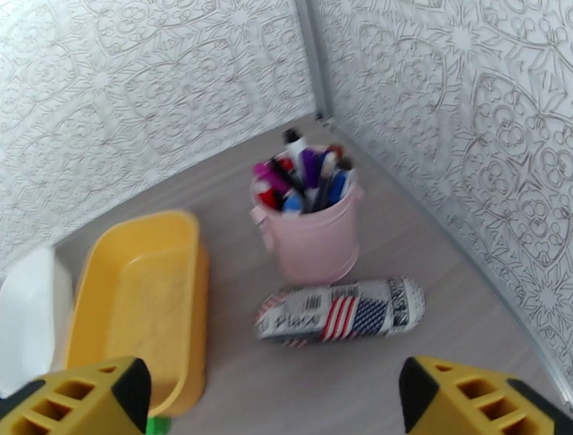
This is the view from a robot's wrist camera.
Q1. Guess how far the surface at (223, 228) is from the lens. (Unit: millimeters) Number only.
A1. 425

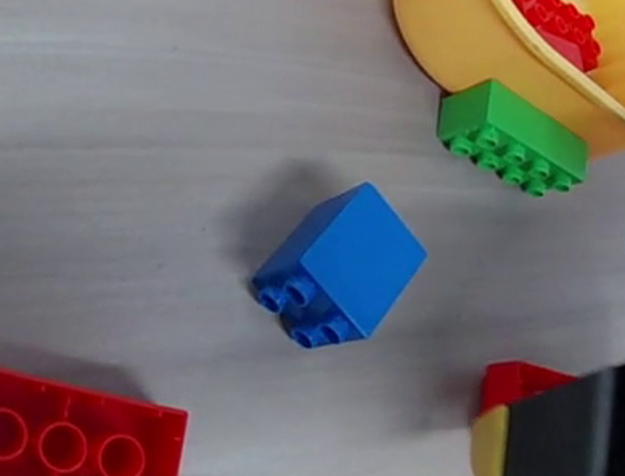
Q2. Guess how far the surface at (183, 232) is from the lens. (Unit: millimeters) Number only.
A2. 211

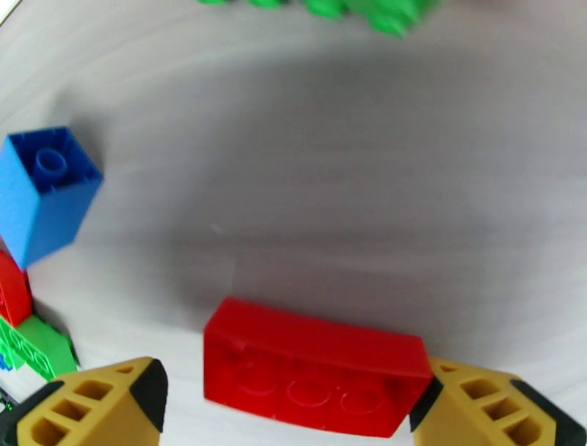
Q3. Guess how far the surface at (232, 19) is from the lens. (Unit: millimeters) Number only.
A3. 71

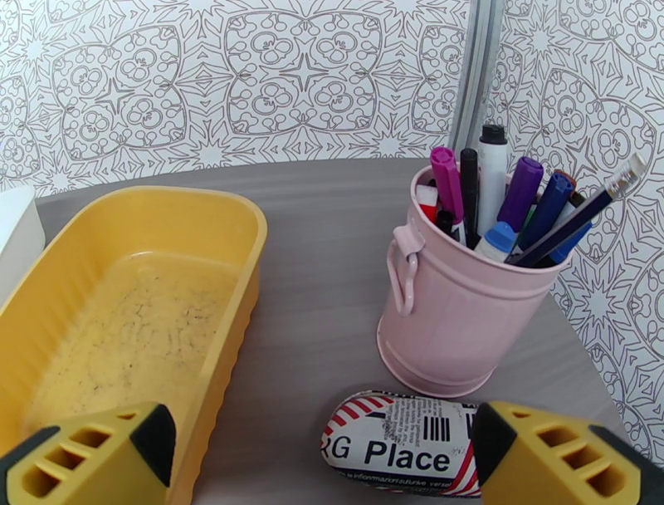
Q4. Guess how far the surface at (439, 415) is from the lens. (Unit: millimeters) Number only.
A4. 163

